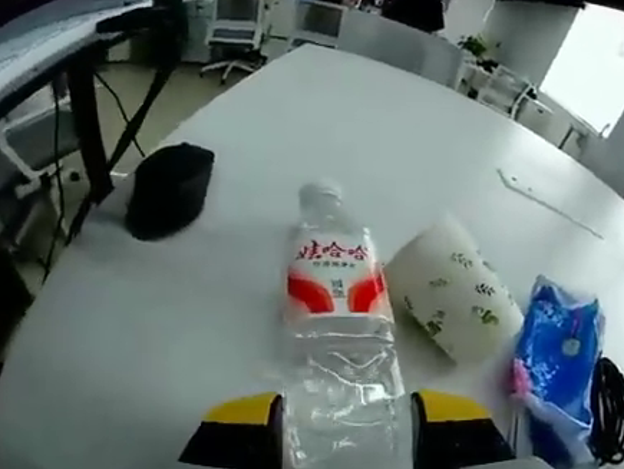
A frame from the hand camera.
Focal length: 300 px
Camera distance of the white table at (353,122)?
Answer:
40 cm
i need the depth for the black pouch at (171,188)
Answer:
19 cm
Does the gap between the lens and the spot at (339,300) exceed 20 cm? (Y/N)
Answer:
N
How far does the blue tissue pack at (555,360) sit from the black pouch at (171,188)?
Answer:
30 cm
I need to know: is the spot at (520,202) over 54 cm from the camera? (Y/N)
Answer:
N
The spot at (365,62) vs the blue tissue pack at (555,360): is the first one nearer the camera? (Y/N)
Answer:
N
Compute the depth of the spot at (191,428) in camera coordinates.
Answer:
12 cm
